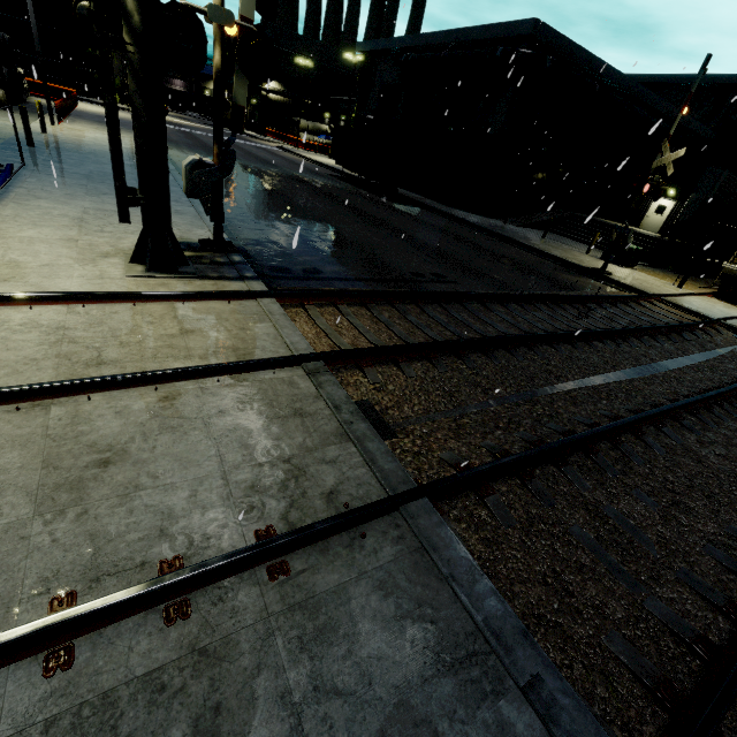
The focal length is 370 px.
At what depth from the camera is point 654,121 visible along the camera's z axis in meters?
29.8

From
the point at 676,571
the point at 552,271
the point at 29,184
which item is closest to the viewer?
the point at 676,571

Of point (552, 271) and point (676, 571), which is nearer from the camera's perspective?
point (676, 571)

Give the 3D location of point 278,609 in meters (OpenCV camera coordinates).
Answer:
(-0.58, 1.55, 2.37)

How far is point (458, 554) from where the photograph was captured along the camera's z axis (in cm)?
295

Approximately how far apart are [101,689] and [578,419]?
18.9ft

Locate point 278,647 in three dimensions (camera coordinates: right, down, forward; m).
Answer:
(-0.54, 1.66, 2.19)

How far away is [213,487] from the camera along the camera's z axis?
302 cm

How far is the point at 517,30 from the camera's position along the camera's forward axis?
2203 cm

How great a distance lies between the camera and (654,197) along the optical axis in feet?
49.1

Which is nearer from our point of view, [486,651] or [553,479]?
[486,651]

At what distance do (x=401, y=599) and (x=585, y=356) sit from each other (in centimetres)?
710

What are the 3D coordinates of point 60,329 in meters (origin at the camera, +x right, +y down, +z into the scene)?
(-3.65, -0.46, 4.37)

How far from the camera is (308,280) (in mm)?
8367

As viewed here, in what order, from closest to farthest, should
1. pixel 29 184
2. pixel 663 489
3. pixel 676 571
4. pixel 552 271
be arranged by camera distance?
pixel 676 571
pixel 663 489
pixel 29 184
pixel 552 271

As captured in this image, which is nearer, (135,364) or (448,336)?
(135,364)

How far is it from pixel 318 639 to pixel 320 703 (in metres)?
0.30

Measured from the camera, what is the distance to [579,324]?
31.6ft

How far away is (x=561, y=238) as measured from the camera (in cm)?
2520

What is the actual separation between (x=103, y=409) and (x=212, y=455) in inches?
46.8

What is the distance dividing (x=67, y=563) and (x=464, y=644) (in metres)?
2.61

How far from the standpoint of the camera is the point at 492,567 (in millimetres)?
3068

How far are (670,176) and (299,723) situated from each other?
128ft
